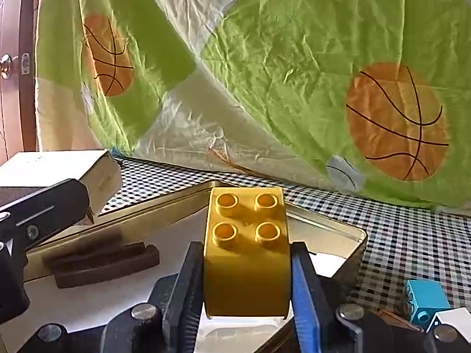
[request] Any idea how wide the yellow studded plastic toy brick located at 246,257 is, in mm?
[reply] The yellow studded plastic toy brick located at 246,257: about 31 mm.
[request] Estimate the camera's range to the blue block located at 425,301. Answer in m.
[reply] About 0.205 m from the camera.
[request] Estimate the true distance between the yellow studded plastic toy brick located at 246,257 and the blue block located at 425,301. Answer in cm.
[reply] My estimate is 18.5 cm.
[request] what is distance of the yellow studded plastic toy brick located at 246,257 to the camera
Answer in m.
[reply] Depth: 0.110 m.
